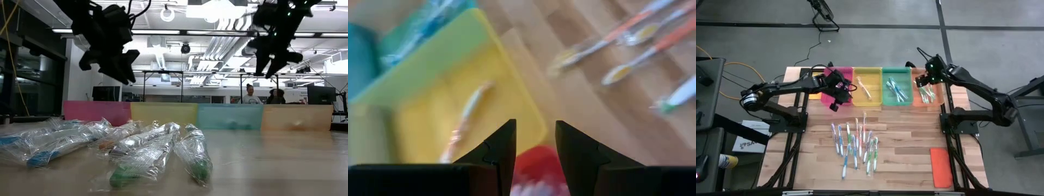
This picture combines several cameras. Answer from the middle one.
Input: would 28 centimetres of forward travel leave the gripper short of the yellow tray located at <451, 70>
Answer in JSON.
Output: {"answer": false}
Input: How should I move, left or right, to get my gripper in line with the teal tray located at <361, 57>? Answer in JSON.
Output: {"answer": "left"}
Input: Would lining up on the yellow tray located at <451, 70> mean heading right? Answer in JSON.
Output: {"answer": false}
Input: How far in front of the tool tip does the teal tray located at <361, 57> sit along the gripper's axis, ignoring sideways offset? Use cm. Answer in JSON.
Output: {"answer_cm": 24.2}
